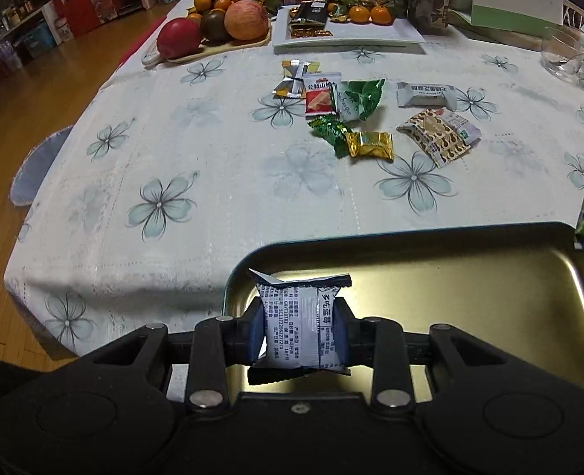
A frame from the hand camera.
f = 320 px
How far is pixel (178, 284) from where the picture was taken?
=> 25.6 centimeters
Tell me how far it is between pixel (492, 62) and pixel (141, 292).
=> 61.2 centimeters
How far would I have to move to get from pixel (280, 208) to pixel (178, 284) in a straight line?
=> 11.1 centimeters
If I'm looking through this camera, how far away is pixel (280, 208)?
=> 28.4 centimeters
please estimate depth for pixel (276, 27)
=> 47.3 centimeters
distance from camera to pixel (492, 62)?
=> 40.7 centimeters
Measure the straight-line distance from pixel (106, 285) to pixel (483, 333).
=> 32.6 centimeters
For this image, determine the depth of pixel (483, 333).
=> 19.9 centimeters
